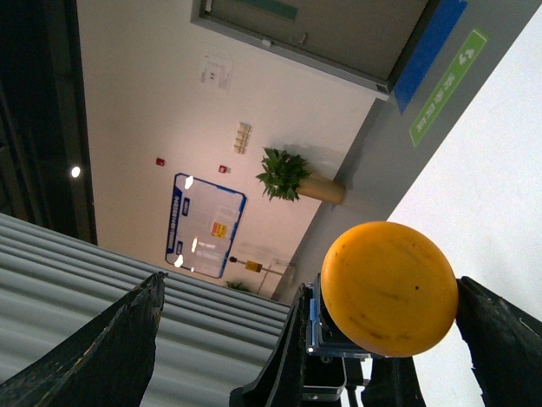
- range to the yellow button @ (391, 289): 3 inches
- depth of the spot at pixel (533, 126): 14 inches
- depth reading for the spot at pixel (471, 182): 18 inches
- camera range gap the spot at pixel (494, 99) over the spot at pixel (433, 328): 15 inches
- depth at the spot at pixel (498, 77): 18 inches
